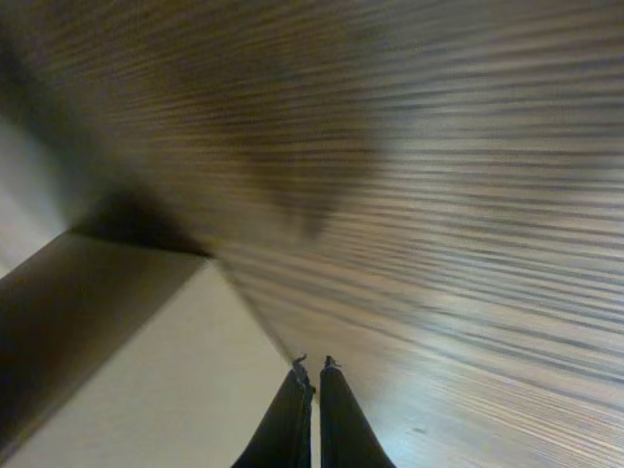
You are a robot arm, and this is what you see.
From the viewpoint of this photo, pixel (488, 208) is three inches away.
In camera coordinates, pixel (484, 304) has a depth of four inches.
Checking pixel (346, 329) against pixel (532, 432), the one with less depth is pixel (532, 432).
